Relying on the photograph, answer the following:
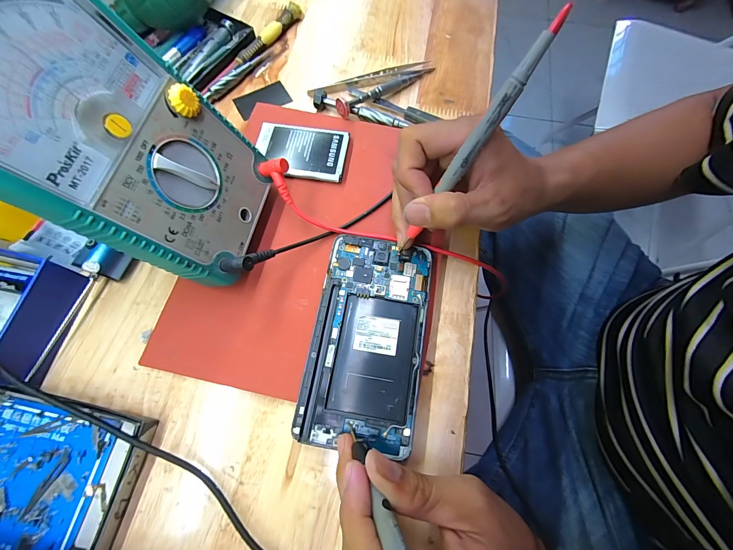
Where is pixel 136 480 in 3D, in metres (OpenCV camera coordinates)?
(-0.146, 0.131, 0.202)

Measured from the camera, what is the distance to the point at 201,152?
200 mm

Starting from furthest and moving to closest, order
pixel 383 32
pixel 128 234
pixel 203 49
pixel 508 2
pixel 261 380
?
pixel 508 2 → pixel 383 32 → pixel 203 49 → pixel 261 380 → pixel 128 234

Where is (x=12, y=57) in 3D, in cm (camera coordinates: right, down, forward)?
(-15.0, -9.2, 13.5)

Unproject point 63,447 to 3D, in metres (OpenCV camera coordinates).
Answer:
(-0.193, 0.110, 0.203)

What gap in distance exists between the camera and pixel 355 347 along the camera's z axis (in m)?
0.23

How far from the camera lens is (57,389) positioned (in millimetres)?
223

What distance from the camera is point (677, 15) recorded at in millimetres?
1639

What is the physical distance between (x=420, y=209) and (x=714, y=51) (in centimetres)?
118.1

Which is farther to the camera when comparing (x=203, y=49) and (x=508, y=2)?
(x=508, y=2)

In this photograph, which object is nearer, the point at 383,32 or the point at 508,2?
the point at 383,32

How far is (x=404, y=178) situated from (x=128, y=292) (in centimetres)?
22.5

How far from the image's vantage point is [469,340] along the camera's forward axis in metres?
0.24

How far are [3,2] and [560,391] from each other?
20.96 inches

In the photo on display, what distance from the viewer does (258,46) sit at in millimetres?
327

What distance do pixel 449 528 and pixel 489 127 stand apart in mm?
209

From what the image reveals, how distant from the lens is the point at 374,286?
0.24 metres

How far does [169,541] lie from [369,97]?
36.9cm

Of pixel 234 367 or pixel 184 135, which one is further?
pixel 234 367

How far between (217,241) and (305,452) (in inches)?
5.99

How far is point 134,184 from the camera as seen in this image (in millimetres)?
169

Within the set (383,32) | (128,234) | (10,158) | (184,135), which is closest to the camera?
(10,158)

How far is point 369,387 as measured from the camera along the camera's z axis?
21.5cm
